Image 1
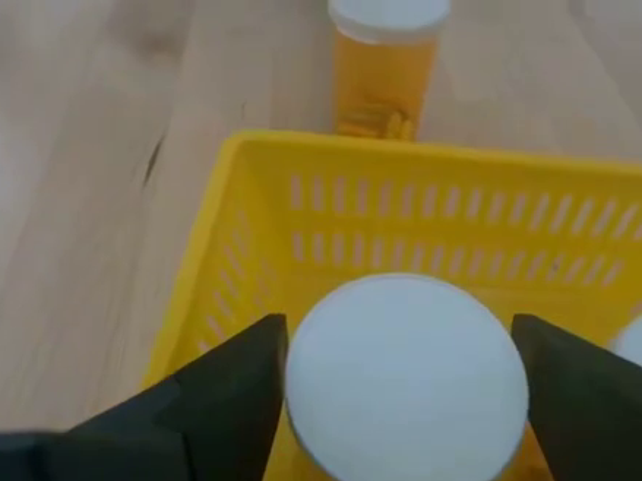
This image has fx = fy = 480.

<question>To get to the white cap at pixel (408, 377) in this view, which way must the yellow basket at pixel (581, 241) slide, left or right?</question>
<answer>left</answer>
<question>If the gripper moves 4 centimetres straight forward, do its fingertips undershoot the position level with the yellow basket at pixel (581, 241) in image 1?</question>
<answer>yes</answer>
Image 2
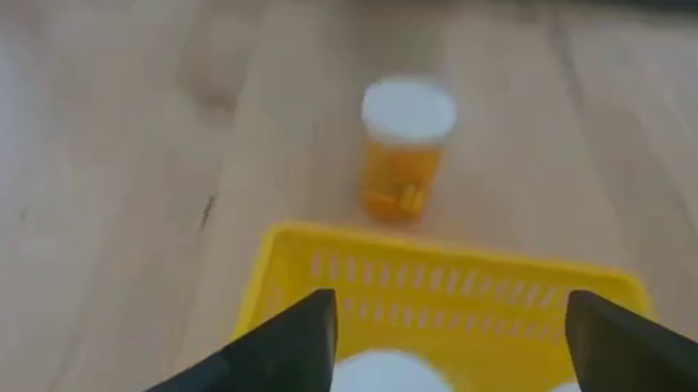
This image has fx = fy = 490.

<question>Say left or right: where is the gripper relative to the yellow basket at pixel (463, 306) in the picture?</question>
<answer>left</answer>
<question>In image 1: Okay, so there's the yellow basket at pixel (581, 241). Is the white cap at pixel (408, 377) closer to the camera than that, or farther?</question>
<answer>closer</answer>
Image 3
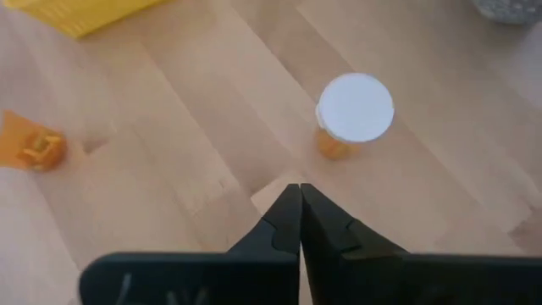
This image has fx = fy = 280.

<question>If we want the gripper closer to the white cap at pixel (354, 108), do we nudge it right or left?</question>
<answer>right</answer>
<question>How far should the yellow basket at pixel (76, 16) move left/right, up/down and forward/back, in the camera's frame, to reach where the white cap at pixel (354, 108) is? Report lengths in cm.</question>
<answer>right: 22.4 centimetres, down: 9.4 centimetres and back: 7.4 centimetres</answer>
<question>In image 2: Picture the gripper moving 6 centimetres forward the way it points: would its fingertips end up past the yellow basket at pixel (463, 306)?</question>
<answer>no</answer>
